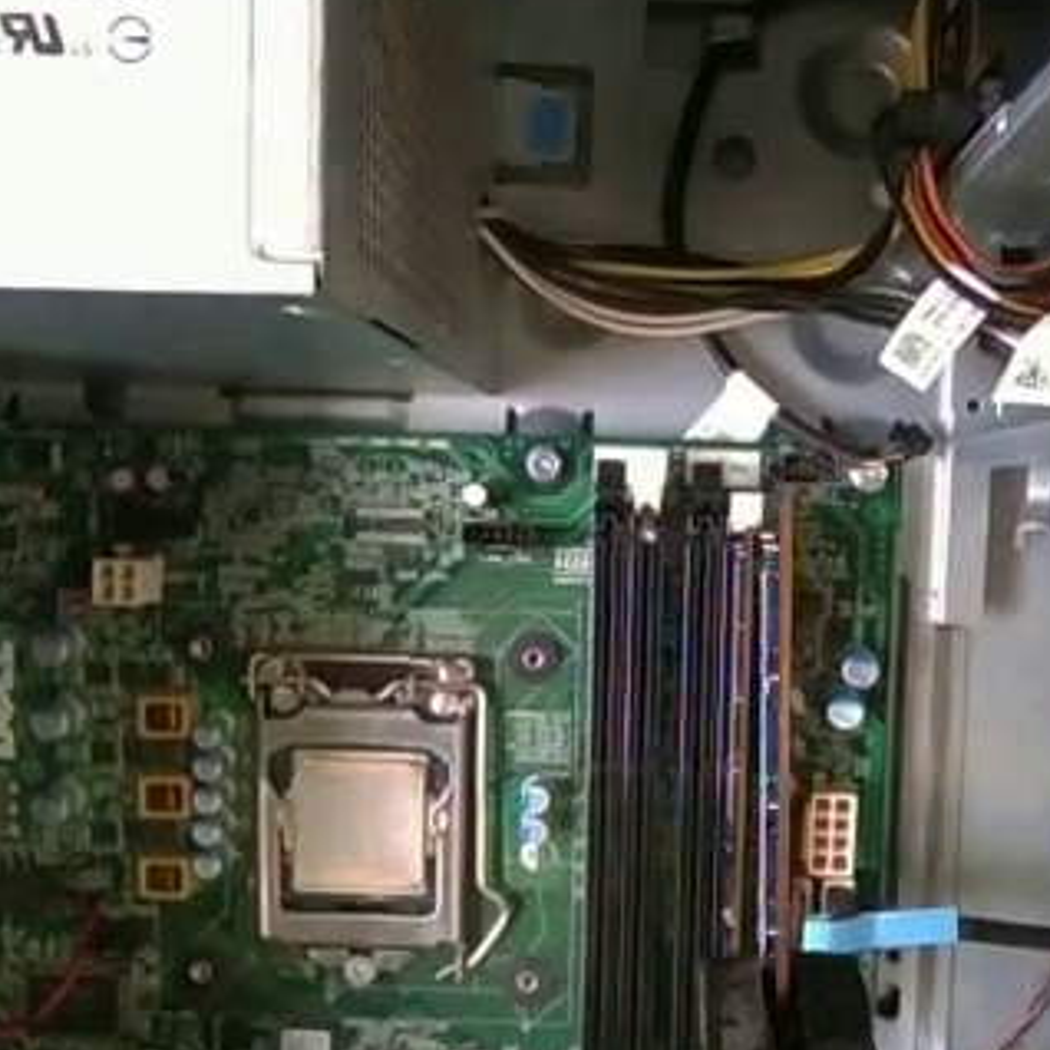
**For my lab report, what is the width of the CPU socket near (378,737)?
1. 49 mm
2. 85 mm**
1

